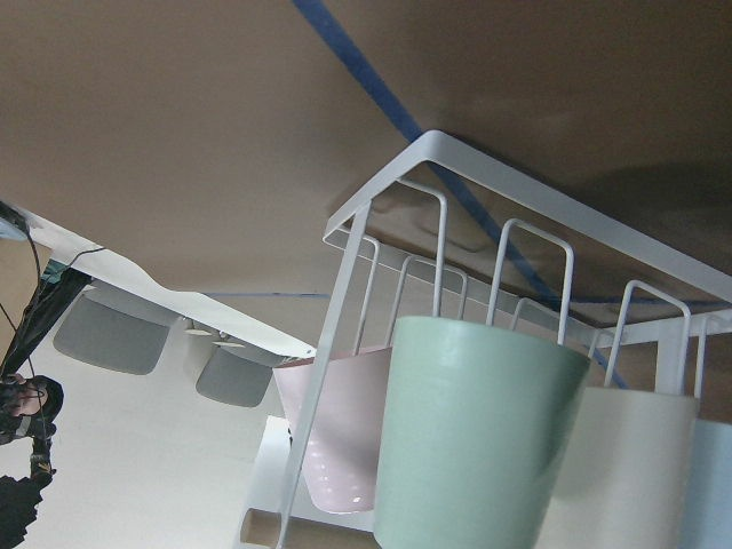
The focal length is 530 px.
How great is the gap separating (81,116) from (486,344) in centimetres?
24.8

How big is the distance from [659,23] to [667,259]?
14.1 cm

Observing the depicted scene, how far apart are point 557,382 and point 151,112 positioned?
0.226 meters

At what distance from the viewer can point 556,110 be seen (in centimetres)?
19.4

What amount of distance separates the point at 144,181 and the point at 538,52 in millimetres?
267

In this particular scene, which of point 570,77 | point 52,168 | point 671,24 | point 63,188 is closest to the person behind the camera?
point 671,24

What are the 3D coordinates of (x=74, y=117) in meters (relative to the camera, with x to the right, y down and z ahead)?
(-0.159, -0.088, 0.290)

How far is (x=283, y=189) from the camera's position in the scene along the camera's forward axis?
1.014ft

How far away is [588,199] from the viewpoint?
24.3cm

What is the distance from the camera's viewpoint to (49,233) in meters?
0.941

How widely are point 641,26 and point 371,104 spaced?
0.100 m

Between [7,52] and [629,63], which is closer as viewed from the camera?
[629,63]

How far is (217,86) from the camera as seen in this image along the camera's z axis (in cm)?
23.2

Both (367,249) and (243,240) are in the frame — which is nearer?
(367,249)

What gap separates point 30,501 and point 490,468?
117.8 cm

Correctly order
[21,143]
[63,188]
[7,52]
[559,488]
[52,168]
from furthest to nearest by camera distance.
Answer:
[63,188], [52,168], [21,143], [7,52], [559,488]

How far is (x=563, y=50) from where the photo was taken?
16.9 cm

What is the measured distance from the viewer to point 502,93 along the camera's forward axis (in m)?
0.193

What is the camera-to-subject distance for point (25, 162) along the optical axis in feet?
1.210

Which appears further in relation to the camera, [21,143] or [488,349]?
[21,143]

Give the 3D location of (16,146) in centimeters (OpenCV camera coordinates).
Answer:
(-22.8, -8.5, 34.5)

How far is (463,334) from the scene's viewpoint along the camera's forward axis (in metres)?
0.181

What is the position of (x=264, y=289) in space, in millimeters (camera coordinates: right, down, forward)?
(-101, 12, 529)
